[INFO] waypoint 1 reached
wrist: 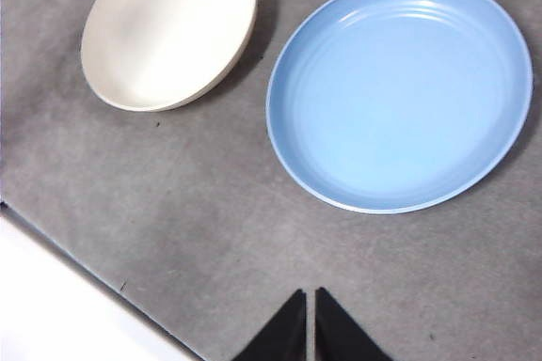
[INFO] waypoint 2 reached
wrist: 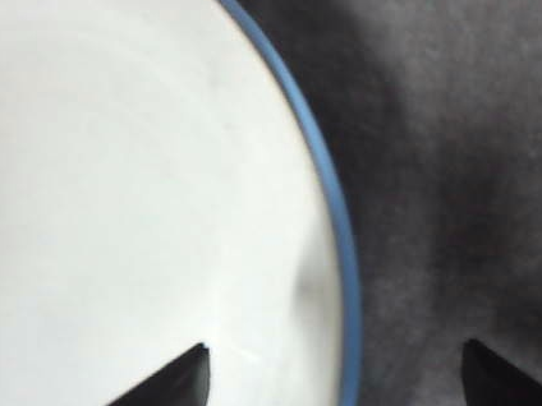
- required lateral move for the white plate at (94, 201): Left
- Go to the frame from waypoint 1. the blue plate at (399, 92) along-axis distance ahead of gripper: 248 millimeters
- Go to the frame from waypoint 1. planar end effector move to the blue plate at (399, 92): 73 millimeters right; 30 millimeters up
